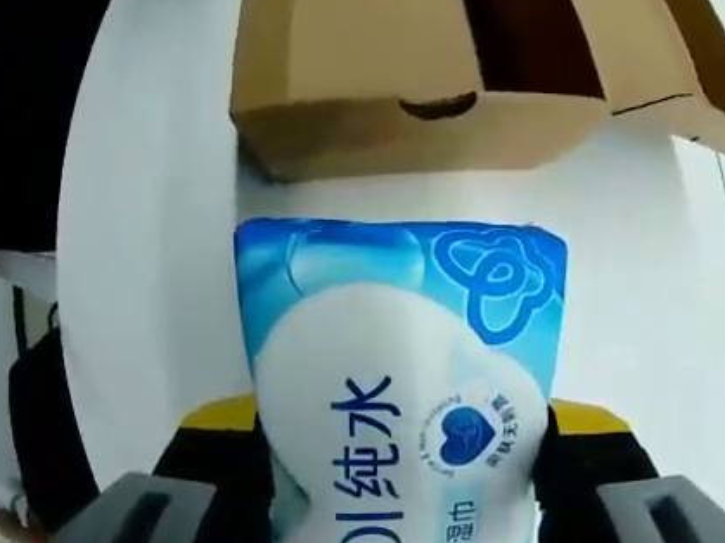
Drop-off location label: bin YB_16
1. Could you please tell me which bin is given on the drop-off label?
Bin YB_16
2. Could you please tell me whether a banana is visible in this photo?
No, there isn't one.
3. What's the range from the camera to point <656, 37>? Roughly is fine.
13 cm
4. Let me know how far beyond the point near <639, 9> the white table near <675, 317> sits along the viewing direction. Roughly is fine.
6 cm
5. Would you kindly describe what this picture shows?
A gripper with black and yellow fingers is at a blue and white packet with Chinese writing, with brown cardboard packaging beyond it on a white surface.
6. What is the distance between the camera and the open cardboard shoe box near <381, 61>? Roughly is fine.
21 cm
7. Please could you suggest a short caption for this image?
Gripper at a blue and white packet
8. I want to know how far the point near <639, 9> is from the white table near <675, 317>. Roughly is fine.
22 cm
